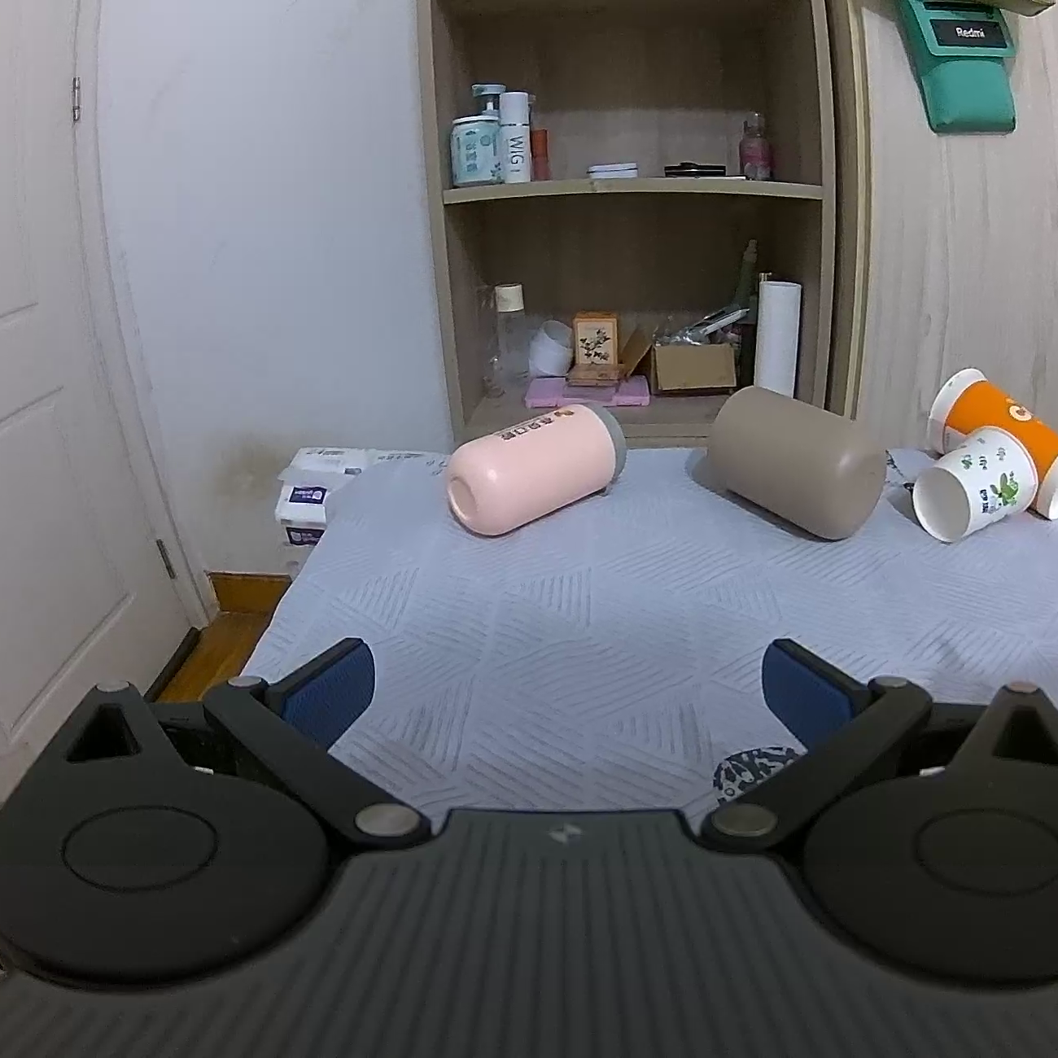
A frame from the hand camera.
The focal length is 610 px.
Relative to the pink cup at (534, 481), is the taupe cup at (798, 472) on the left or the right in the image?
right
From what you can see, is the pink cup at (534, 481) too wide to fit between fingers opened to 4 cm? True or false?
true
